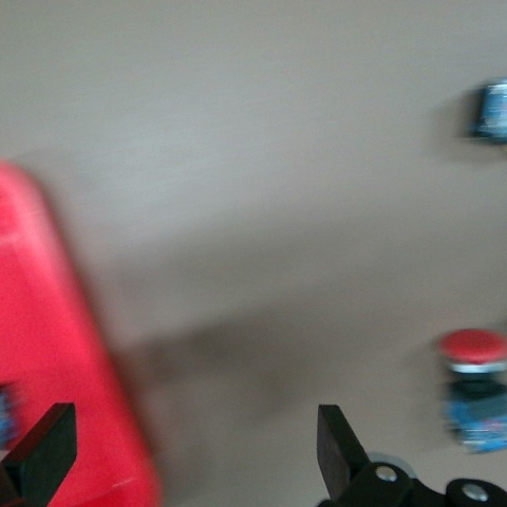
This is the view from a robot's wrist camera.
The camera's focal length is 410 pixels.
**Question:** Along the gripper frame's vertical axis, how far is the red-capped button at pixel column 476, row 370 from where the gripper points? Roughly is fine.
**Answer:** Down by 24 millimetres.

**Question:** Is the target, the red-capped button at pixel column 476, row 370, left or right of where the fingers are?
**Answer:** Right.

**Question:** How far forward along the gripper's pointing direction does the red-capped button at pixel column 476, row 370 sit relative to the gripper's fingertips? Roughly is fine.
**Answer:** 110 millimetres.

